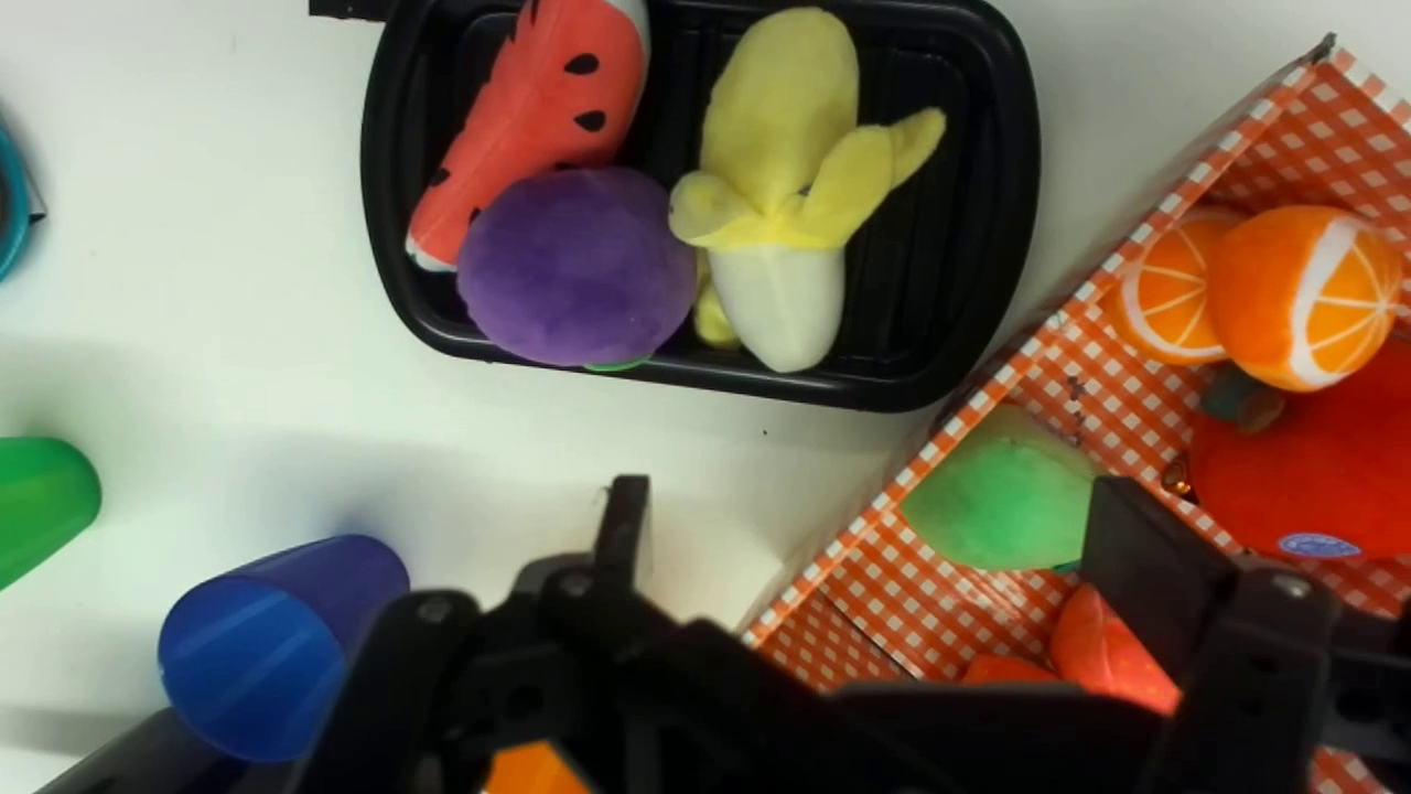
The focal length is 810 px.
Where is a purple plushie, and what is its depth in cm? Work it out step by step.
Position in the image: (579, 266)
Edges: (457, 272), (696, 263)
Size in pixels = √((696 - 457)² + (272 - 263)²) = 239 px
Real size ≈ 8.2 cm
Distance from the camera = focal length · real size / size in pixels = 810 · 8.2 / 239 = 27.8 cm
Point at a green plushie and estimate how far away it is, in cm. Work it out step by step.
Position in the image: (997, 491)
Edges: (958, 564), (1073, 447)
Size in pixels = √((1073 - 958)² + (564 - 447)²) = 164 px
Real size ≈ 5.9 cm
Distance from the camera = focal length · real size / size in pixels = 810 · 5.9 / 164 = 29.1 cm
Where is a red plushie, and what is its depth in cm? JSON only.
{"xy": [1291, 473], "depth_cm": 26.2}
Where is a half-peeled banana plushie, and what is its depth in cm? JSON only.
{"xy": [782, 105], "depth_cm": 27.1}
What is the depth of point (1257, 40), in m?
0.304
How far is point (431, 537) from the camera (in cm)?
38.3
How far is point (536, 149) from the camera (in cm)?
29.1
